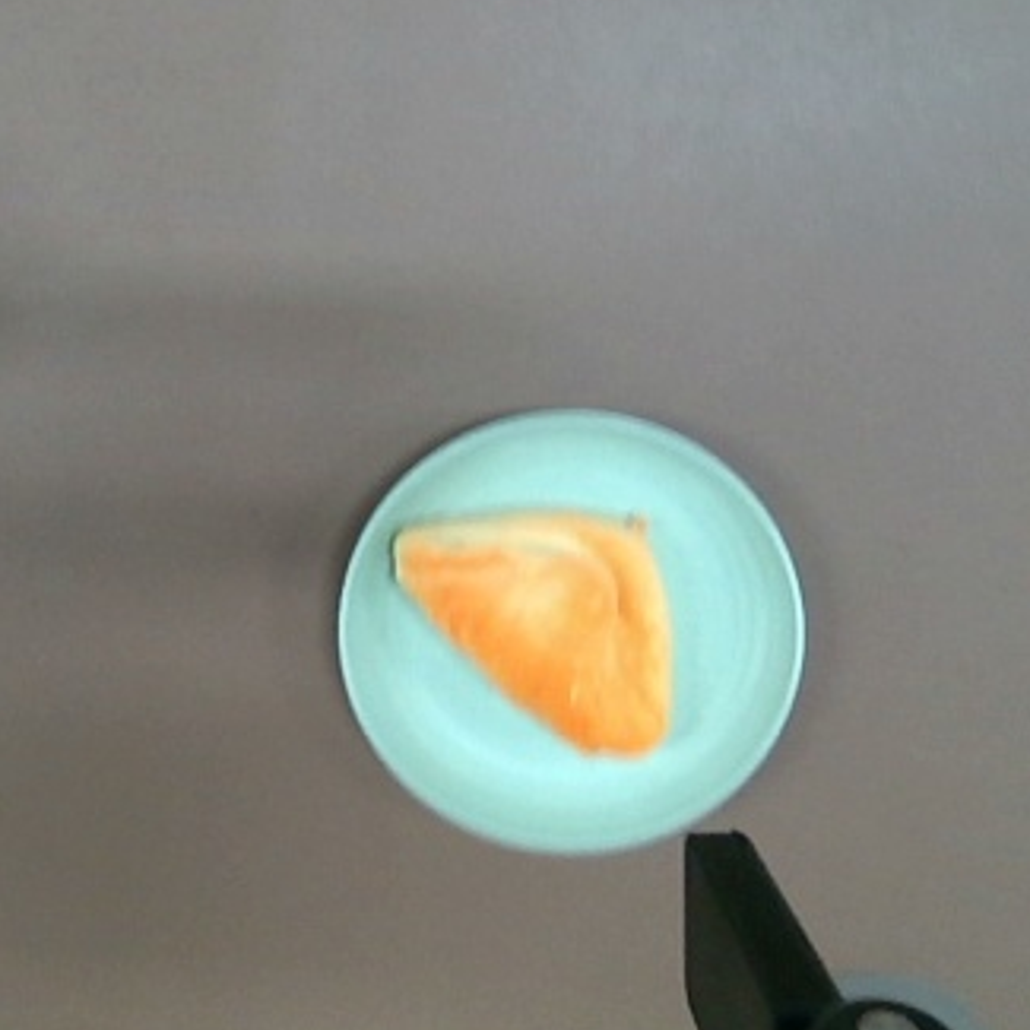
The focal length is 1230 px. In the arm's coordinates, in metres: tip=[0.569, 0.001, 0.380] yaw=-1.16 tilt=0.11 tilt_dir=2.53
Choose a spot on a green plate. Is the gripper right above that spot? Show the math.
Green plate: pixel (457, 746)
Spot straight below the gripper: (479, 366)
Offset right in the picture ~ -0.012 m
Offset up in the picture ~ -0.172 m
Picture right, in the arm's axes = (cos(yaw), sin(yaw)) = (cos(-1.16), sin(-1.16)) = (0.399, -0.917)
Picture up, in the arm's axes = (-sin(yaw), cos(yaw)) = (0.917, 0.399)
Move = offset right * picture right + offset up * picture up = -0.012 * (0.399, -0.917) + (-0.172) * (0.917, 0.399) = (-0.163, -0.058) m
Target = tip + move = (0.569, 0.001) + (-0.163, -0.058) = (0.406, -0.057) m
Distance to move = sqrt((-0.163)**2 + (-0.058)**2) = 0.173 m
Lined up (within 0.02 m)? 0.173 >= 0.02, so no
